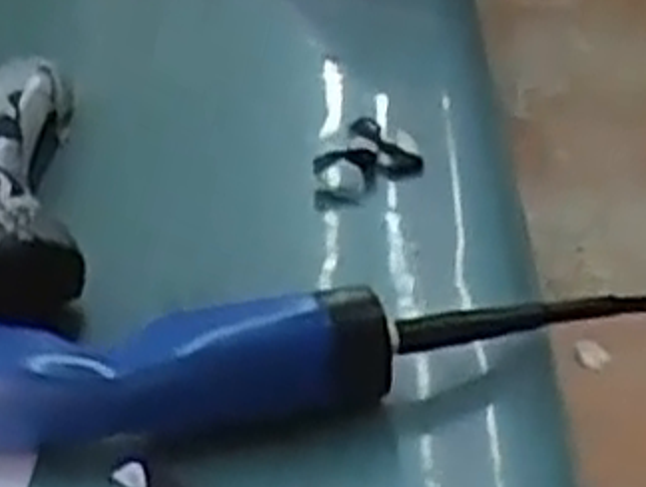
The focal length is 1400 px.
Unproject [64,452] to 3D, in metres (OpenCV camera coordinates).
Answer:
(-0.090, 0.073, 0.491)

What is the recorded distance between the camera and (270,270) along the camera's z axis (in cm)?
126.5

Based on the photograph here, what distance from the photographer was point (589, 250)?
3.124 feet

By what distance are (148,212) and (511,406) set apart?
0.729 meters

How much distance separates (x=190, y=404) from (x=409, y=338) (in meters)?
0.086

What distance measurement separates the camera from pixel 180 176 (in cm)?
117.7

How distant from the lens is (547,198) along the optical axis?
1135 millimetres

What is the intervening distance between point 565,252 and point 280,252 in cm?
35.9

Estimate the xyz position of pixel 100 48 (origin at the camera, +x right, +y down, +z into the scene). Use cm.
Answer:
(-16.7, -14.6, 104.6)

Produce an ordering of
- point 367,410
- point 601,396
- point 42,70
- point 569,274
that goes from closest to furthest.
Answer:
1. point 367,410
2. point 42,70
3. point 601,396
4. point 569,274

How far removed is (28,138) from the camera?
634 millimetres

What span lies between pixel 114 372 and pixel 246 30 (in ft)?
1.779

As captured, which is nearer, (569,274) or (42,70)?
(42,70)

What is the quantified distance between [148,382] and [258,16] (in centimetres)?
53.4

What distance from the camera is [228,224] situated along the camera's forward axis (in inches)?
48.19

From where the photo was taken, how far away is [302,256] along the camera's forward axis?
1.243 metres

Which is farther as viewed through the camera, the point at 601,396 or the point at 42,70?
the point at 601,396

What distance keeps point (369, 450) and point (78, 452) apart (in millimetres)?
105

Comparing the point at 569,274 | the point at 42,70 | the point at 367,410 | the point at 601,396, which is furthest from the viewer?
the point at 569,274

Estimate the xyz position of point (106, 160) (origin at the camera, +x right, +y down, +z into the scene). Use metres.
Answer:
(-0.182, -0.070, 1.175)

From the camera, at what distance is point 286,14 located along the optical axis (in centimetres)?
96.1

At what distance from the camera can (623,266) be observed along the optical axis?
0.945m
